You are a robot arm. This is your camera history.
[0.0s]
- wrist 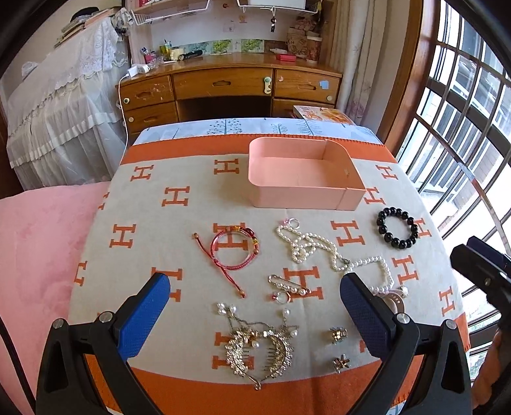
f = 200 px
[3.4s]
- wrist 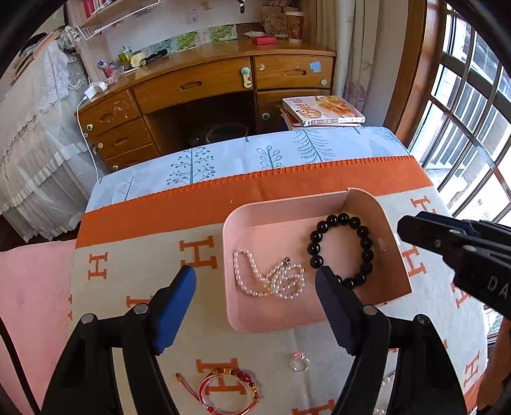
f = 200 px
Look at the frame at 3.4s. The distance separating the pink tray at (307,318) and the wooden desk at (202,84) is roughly 82.0 cm.
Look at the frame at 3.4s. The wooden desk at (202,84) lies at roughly 67.1 cm from the camera.
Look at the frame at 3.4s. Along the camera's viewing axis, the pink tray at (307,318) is 18.2 cm out.
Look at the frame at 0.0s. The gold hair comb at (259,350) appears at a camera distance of 18.6 cm.
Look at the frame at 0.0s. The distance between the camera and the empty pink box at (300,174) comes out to 36.4 cm.
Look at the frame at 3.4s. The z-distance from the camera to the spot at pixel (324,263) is 21.2 cm.
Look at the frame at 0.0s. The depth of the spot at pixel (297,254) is 26.4 cm.
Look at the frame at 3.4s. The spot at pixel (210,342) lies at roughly 17.4 cm from the camera.
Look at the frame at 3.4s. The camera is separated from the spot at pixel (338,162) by 30.0 cm.
